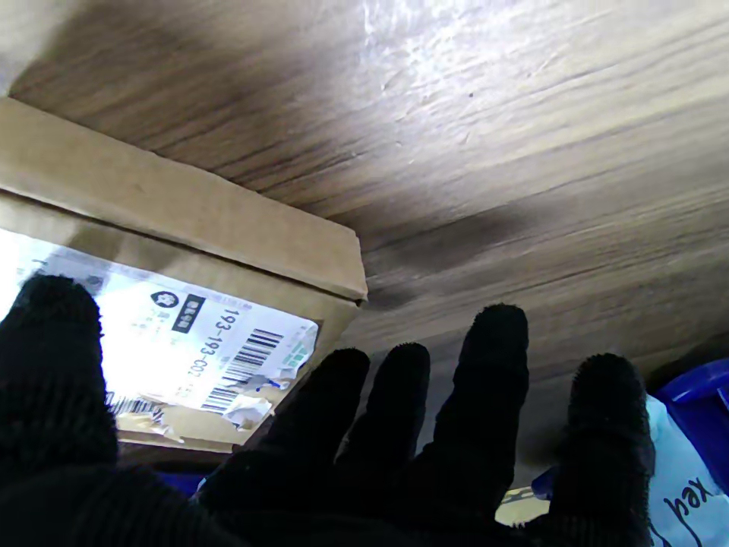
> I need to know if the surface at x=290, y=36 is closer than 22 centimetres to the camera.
yep
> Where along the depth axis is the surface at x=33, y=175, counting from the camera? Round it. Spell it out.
nine centimetres
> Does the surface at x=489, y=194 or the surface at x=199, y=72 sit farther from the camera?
the surface at x=489, y=194
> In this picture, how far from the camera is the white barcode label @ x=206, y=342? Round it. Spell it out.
twelve centimetres
